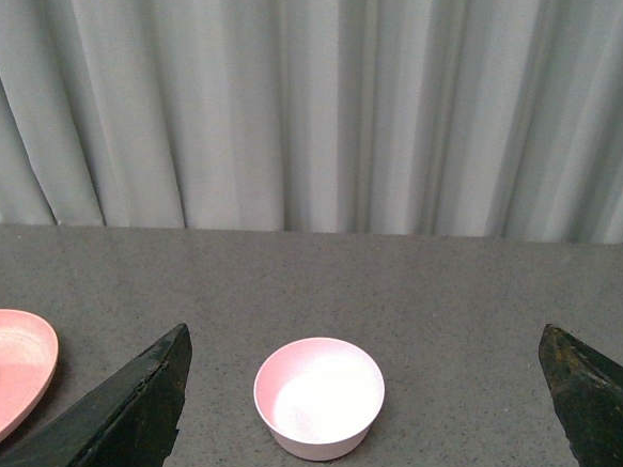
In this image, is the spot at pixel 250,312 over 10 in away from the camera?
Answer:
Yes
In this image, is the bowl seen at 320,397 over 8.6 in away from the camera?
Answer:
Yes
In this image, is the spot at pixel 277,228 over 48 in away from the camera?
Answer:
No
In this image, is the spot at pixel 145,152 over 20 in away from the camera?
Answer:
Yes
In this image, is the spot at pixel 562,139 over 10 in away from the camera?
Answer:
Yes
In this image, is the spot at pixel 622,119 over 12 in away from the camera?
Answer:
Yes
